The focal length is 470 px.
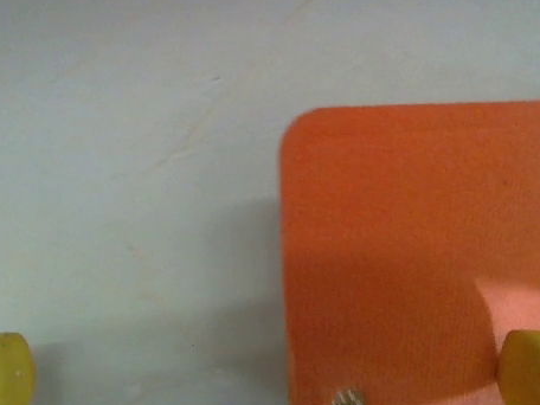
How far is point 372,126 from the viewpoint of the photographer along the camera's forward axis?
0.096 metres

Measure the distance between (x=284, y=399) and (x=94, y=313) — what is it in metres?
0.049

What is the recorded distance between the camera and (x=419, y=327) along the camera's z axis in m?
0.098

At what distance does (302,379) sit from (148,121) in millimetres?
64

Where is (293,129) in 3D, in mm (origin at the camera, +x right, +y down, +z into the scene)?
(5, -16, 100)

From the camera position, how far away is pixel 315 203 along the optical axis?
0.311 ft

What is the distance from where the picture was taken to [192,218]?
0.342ft

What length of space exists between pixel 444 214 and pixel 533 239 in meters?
0.021

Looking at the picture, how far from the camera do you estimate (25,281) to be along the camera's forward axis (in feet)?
0.342

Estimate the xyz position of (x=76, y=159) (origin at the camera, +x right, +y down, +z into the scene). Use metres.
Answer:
(-0.043, -0.010, 0.101)

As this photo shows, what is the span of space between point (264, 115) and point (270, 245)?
29mm

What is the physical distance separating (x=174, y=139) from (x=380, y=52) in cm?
4.9

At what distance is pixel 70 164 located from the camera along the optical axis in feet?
0.332

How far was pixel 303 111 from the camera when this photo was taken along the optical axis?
0.102 meters

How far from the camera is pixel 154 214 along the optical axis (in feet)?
0.340

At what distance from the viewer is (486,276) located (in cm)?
9.9

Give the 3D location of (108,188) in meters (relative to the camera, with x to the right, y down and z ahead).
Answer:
(-0.036, -0.003, 0.102)
